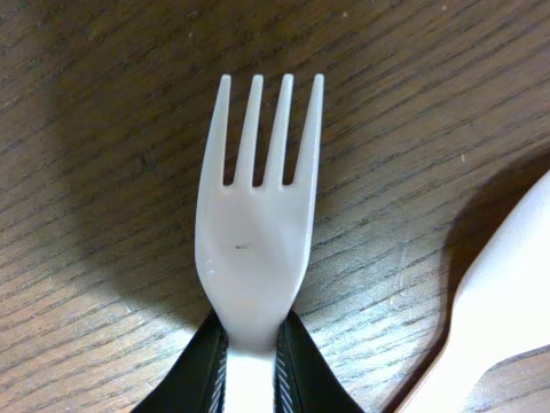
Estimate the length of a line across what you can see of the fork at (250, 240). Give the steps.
True span ≈ 2.6 cm
Edges: (195, 236), (309, 246)
Span in the image = √((309 - 195)² + (246 - 236)²) = 114 px
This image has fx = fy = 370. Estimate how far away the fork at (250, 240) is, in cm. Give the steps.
Depth = focal length · true span / span in the image = 370 · 2.6 / 114 = 8.4 cm
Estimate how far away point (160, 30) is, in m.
0.071
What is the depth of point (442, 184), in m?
0.081
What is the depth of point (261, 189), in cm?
8.1
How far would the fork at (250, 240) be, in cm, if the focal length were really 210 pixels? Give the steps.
Depth = focal length · true span / span in the image = 210 · 2.6 / 114 = 4.8 cm
